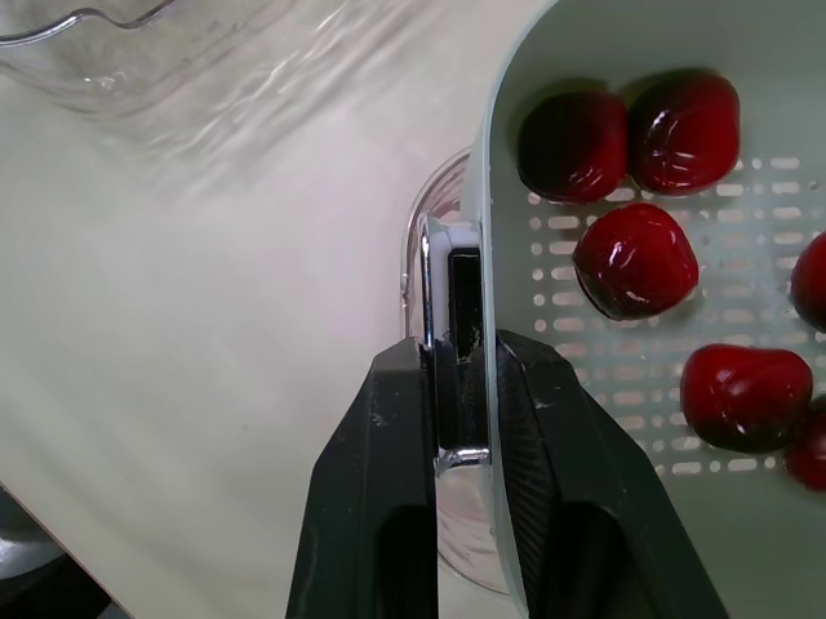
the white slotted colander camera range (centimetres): 14
